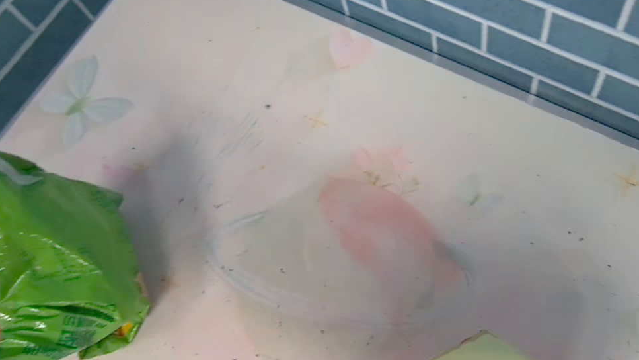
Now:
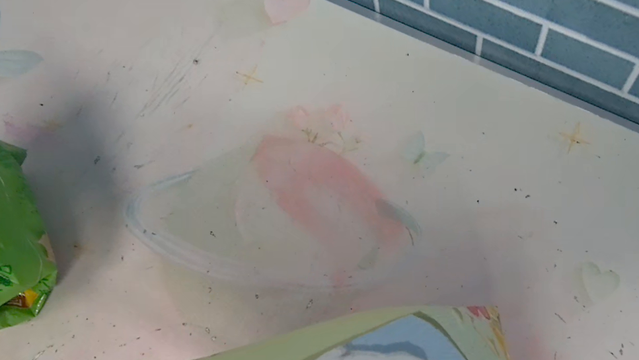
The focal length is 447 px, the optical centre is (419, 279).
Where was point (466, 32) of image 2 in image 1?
[522, 74]
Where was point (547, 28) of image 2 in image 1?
[604, 73]
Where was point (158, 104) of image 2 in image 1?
[233, 147]
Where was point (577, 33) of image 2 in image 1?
[635, 79]
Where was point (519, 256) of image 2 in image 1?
[572, 299]
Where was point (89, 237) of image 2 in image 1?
[174, 272]
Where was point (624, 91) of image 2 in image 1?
out of view
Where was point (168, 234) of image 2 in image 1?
[242, 270]
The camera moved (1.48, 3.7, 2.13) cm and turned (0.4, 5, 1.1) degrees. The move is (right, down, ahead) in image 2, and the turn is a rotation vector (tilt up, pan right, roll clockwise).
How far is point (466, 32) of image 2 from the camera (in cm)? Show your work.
In image 1: (522, 74)
Lens distortion: small, but non-square pixels can throw off triangulation
Depth by eye ≈ 47.1 cm
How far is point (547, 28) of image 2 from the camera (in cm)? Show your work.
In image 1: (604, 73)
Lens distortion: small, but non-square pixels can throw off triangulation
Depth by eye ≈ 41.9 cm
